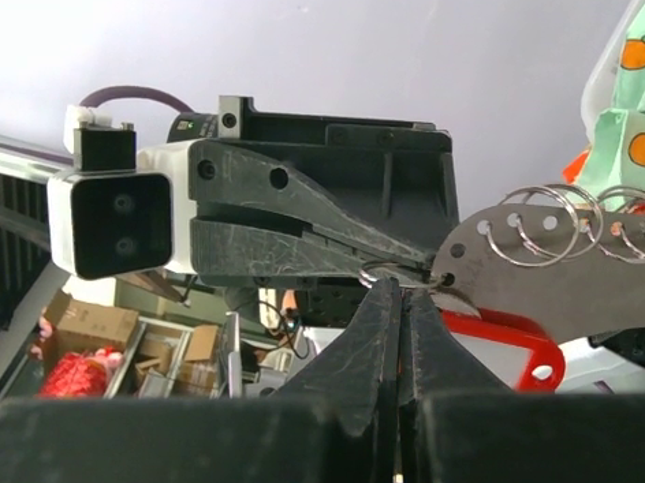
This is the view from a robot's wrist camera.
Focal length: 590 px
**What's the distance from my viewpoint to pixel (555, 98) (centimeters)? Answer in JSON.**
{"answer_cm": 62.3}

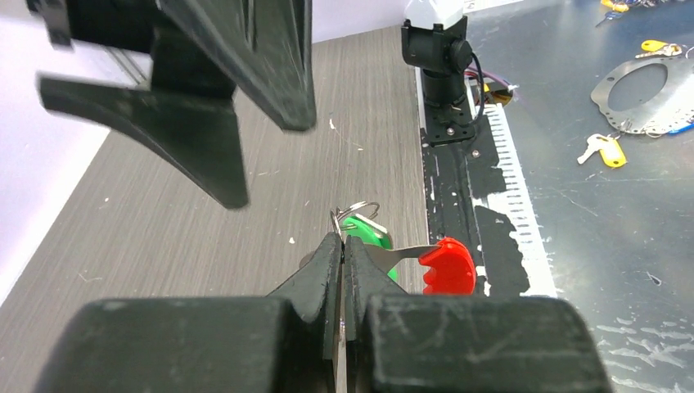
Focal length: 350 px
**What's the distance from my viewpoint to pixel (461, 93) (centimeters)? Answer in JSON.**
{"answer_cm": 54.8}

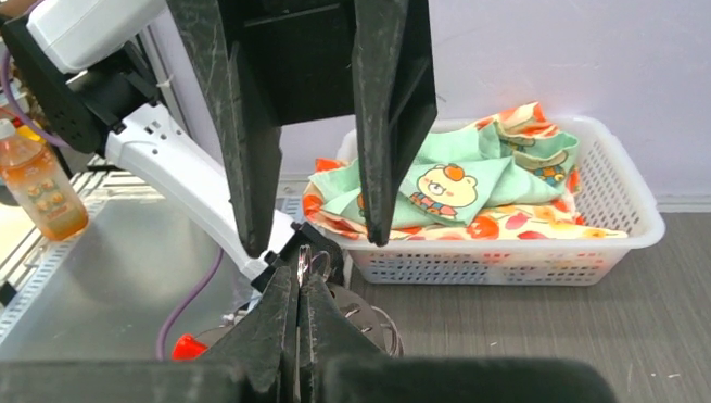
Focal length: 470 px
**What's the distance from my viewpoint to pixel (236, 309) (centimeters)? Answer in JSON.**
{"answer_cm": 59.0}

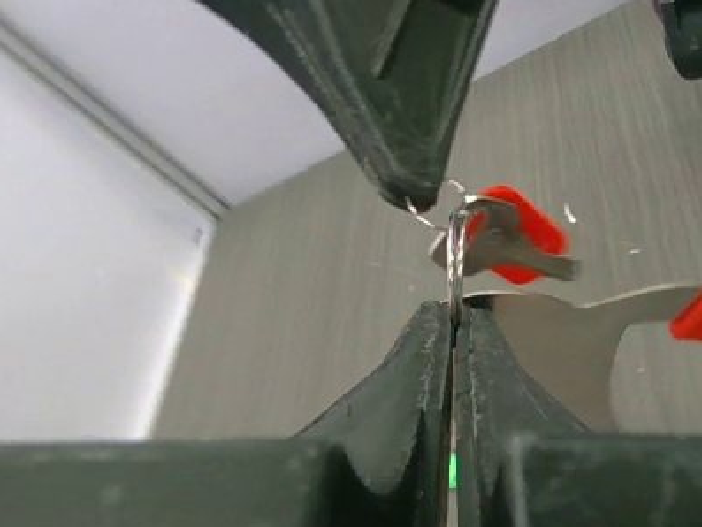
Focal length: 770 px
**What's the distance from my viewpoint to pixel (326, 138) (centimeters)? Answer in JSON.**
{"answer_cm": 106.1}

